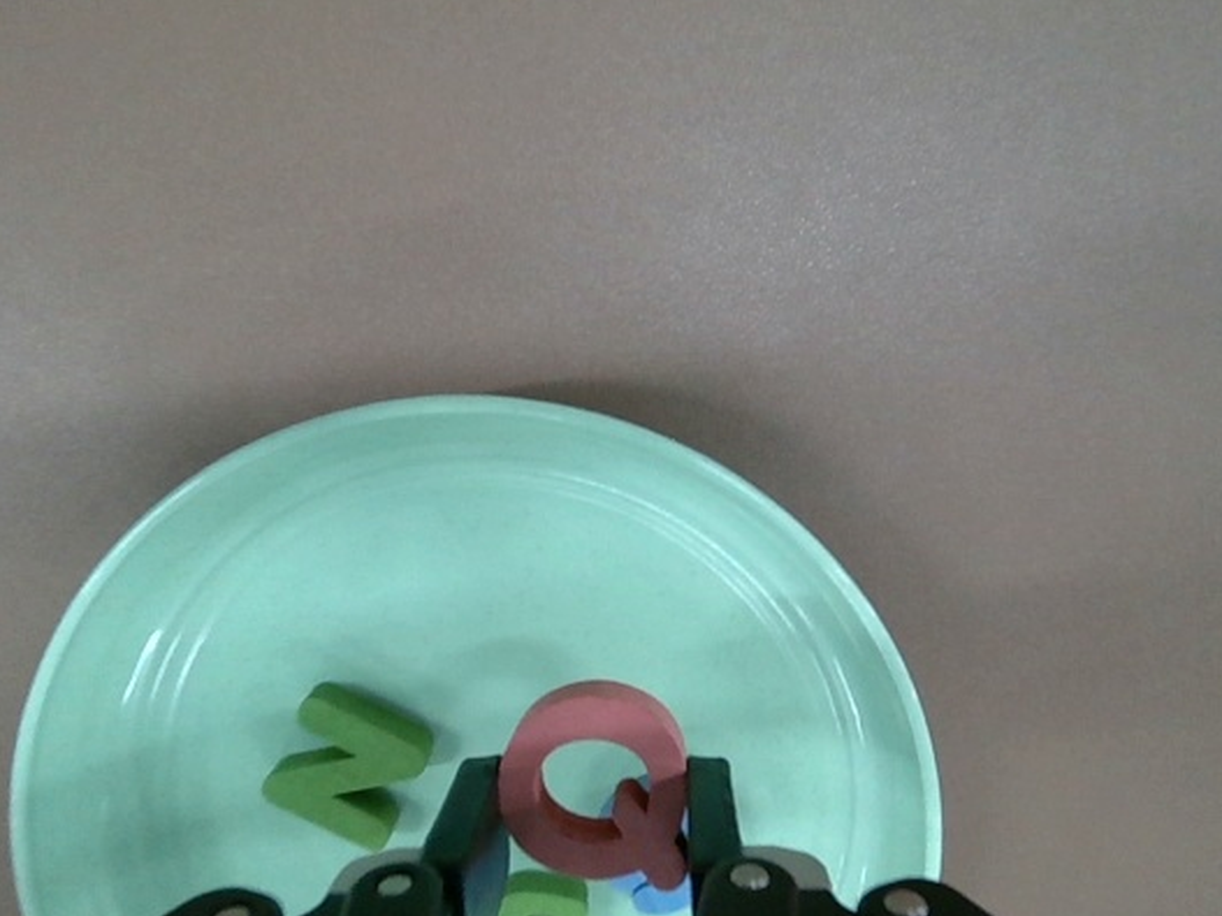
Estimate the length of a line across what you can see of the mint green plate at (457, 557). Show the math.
True span ≈ 17.7 cm
Opposite edges: (27, 708), (881, 626)
Span in the image = √((881 - 27)² + (708 - 626)²) = 858 px
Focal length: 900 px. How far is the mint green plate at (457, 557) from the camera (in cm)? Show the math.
Distance = focal length × true span / span in the image = 900 × 17.7 / 858 = 18.6 cm
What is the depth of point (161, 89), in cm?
18.9
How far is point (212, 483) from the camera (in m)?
0.176
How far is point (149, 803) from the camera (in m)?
0.206
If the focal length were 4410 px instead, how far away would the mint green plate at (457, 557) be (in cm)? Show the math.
Distance = focal length × true span / span in the image = 4410 × 17.7 / 858 = 91.0 cm
